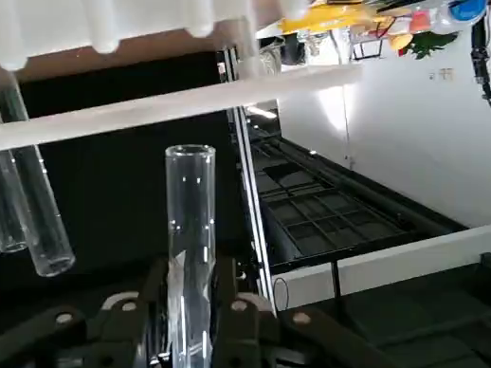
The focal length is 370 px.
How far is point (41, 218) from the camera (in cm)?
16.2
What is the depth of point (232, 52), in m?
1.319
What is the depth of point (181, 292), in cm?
14.2
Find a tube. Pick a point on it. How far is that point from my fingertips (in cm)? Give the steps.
Where the fingertips would meet: pixel (195, 276), depth: about 15.6 cm
Tube: pixel (190, 163), depth: about 13.6 cm
Ahead = object depth - fingertip depth = 13.6 - 15.6 = -2.0 cm
Right of the fingertips: about -0.1 cm
Down from the fingertips: about -4.8 cm
Straight-line distance = sqrt(ahead^2 + right^2 + down^2) = sqrt((-2.0)^2 + (-0.1)^2 + (-4.8)^2) = 5.2 cm
